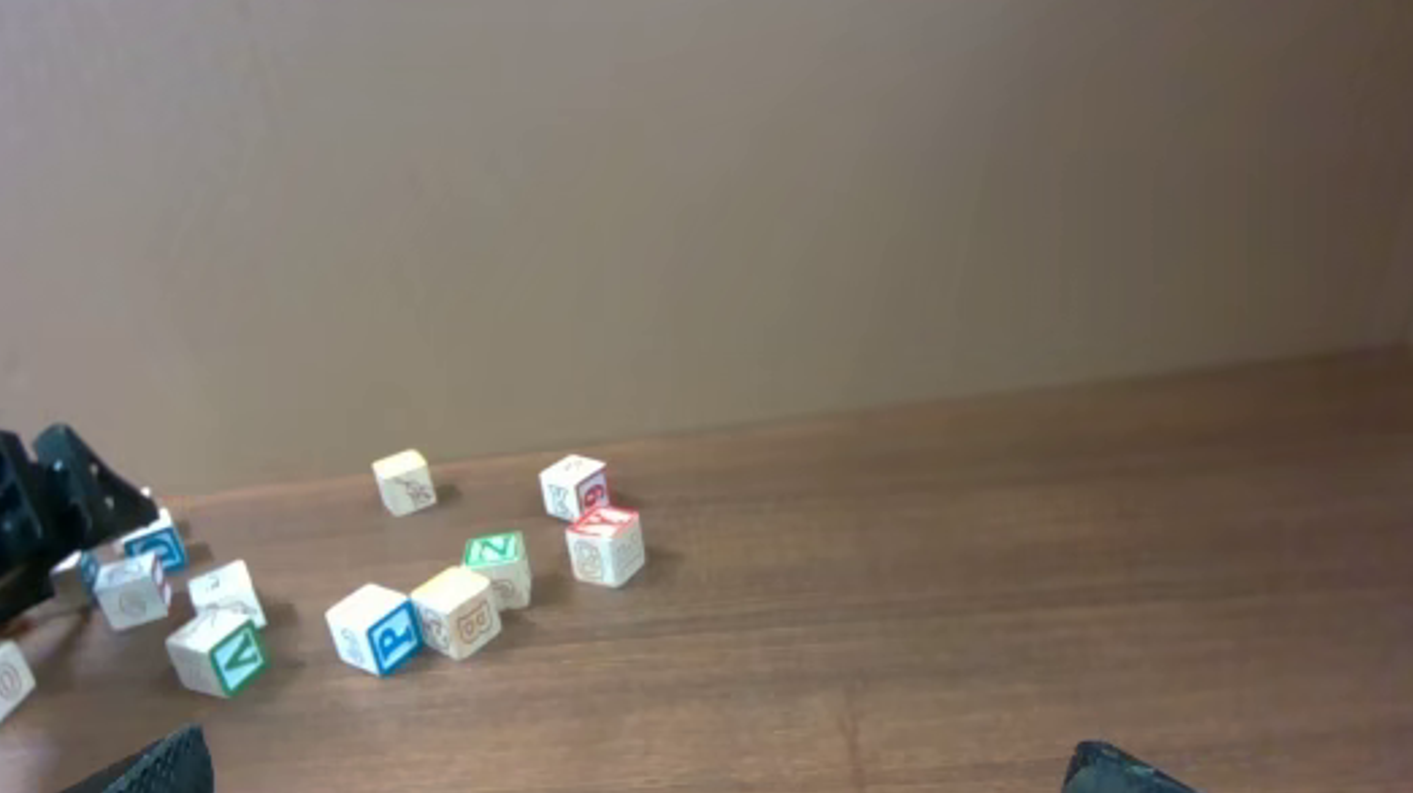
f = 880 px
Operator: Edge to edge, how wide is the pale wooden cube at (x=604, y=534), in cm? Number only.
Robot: 3.9
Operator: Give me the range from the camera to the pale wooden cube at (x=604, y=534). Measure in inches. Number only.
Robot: 18.2
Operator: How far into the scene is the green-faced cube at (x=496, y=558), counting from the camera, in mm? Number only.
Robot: 454
